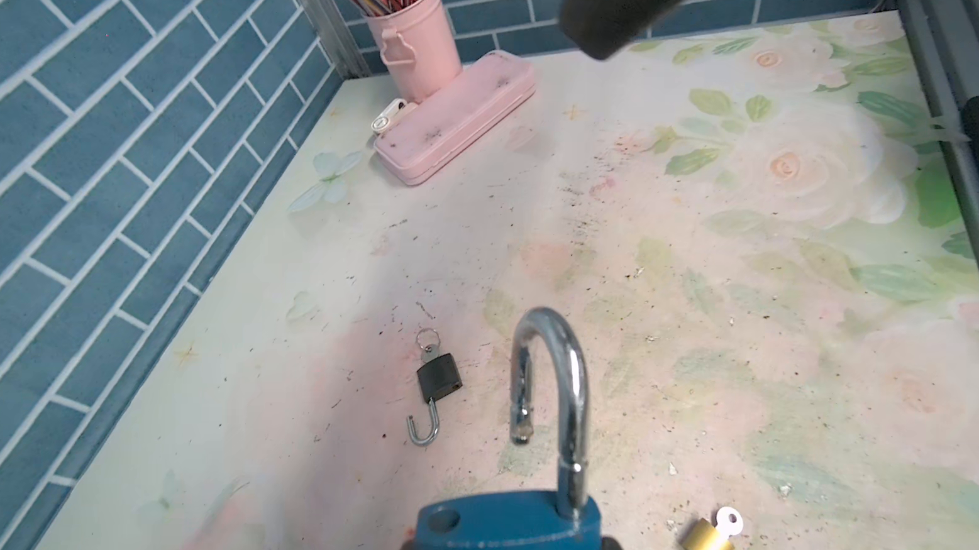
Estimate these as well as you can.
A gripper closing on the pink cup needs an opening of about 8.8 cm.
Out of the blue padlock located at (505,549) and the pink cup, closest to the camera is the blue padlock.
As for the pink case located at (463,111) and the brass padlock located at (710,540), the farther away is the pink case.
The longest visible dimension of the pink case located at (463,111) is 20.6 cm.
